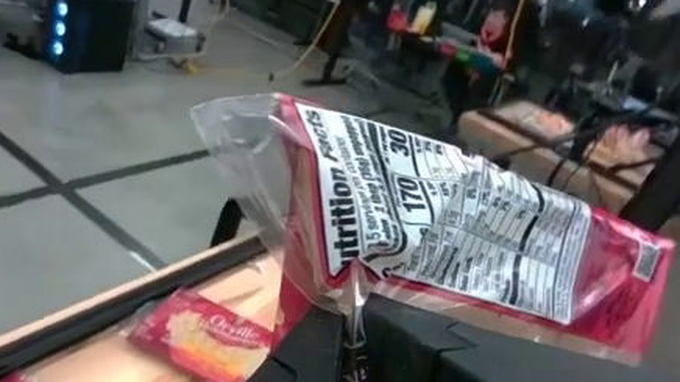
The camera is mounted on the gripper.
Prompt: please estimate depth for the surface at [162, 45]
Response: ~4509 millimetres

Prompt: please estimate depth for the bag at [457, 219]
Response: ~138 millimetres

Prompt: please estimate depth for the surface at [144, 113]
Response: ~3413 millimetres

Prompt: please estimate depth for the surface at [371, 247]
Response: ~118 millimetres

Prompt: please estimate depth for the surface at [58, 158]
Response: ~2475 millimetres

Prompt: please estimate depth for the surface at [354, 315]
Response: ~89 millimetres

